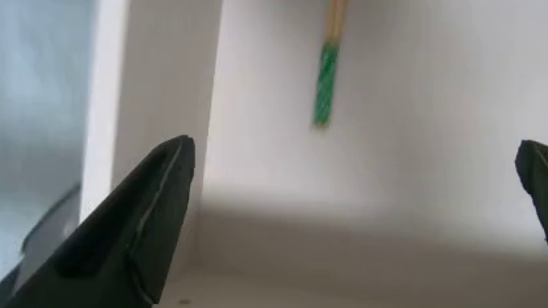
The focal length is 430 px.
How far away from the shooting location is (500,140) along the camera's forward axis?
0.348 m

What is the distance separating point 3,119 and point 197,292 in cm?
72.9

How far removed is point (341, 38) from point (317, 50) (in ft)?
0.076

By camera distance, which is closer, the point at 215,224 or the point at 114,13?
the point at 114,13

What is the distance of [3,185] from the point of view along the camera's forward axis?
0.885 meters

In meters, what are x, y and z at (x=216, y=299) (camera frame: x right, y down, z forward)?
(-0.041, 0.107, 0.319)

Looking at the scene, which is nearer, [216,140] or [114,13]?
[114,13]

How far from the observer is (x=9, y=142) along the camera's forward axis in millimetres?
874

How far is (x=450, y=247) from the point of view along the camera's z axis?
0.347m

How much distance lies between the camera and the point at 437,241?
350mm

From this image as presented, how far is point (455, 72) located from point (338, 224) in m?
0.167

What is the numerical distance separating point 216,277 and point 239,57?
190 mm

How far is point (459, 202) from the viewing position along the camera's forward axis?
0.351m

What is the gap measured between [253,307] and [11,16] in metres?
0.801

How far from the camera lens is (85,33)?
81.5 centimetres

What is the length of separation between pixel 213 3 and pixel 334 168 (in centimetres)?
17.3

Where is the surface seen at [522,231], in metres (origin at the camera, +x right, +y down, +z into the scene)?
(0.207, 0.065, 0.334)

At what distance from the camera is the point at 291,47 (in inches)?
15.00

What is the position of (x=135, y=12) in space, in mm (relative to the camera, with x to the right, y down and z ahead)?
(-79, -83, 263)

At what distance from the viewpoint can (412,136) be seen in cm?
36.4
